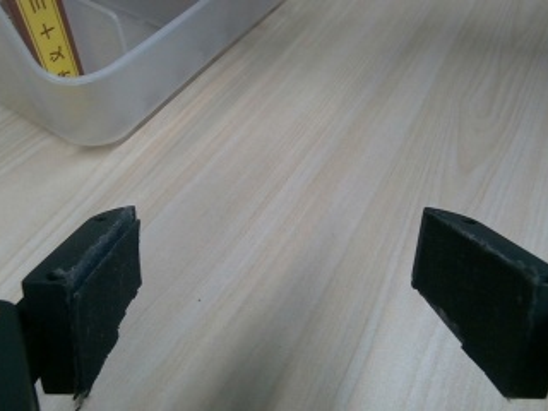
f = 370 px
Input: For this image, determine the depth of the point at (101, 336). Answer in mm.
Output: Looks like 67 mm.
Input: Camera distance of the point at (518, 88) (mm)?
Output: I'd estimate 261 mm.
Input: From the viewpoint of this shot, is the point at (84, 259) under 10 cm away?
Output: yes
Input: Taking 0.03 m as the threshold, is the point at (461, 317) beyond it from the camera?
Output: yes
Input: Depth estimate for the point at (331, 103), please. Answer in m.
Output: Roughly 0.23 m from the viewpoint.
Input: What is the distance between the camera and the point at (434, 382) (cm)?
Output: The camera is 15 cm from the point at (434, 382).
